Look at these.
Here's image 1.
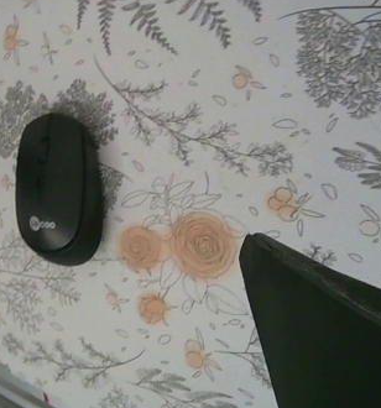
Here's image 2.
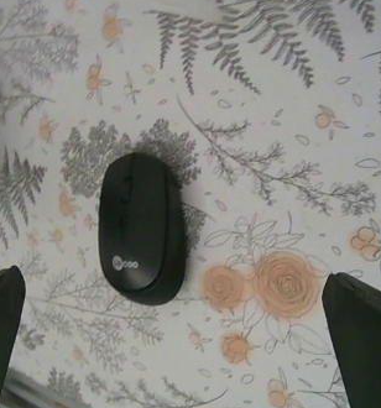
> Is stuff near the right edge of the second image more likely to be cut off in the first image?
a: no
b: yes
a
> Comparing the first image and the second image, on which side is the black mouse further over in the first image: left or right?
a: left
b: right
a
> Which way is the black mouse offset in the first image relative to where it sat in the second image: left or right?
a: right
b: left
b
